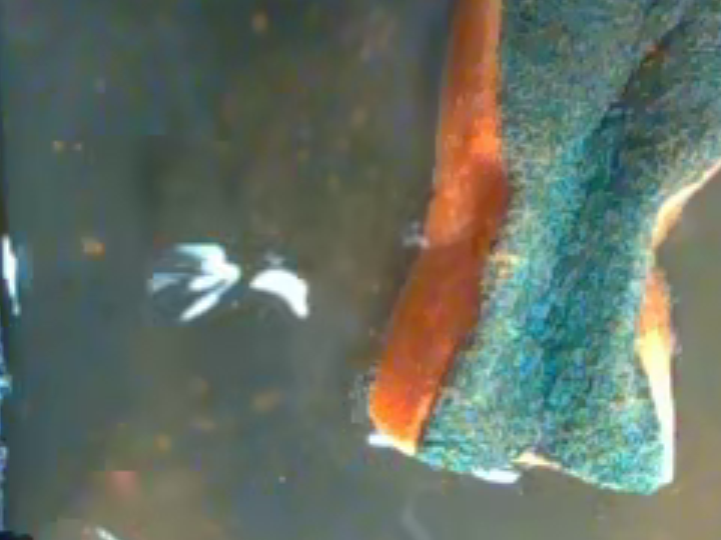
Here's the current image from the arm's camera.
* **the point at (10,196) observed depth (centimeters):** 17.6
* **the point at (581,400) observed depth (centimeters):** 16.4
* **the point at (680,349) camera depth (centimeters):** 19.3
